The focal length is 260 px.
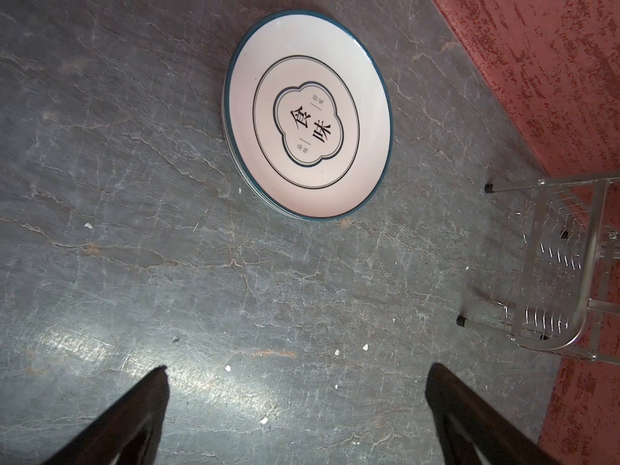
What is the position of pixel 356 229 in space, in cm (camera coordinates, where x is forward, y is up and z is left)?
(36.0, 0.4, -6.3)

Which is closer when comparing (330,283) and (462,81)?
(330,283)

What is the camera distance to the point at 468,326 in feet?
1.556

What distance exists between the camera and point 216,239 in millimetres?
273

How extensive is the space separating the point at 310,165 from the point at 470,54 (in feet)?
1.231

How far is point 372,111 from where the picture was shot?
330mm

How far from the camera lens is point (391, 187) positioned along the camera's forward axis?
38.6 centimetres

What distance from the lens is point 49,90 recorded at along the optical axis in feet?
0.669

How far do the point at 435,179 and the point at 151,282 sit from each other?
41.6cm

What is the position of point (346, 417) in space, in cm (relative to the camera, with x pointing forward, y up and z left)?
(36.6, -23.9, -4.9)

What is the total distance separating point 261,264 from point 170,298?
0.321 ft

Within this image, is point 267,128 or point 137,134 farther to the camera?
point 267,128

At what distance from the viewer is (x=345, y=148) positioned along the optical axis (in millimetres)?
323

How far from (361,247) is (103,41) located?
340mm

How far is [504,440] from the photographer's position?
0.214ft

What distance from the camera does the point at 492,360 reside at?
0.531 metres

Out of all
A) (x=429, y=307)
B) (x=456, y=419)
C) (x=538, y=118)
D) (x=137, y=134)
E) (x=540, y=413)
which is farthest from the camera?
(x=540, y=413)

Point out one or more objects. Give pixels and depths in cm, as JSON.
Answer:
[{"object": "stacked plates", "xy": [307, 116], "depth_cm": 29.8}]
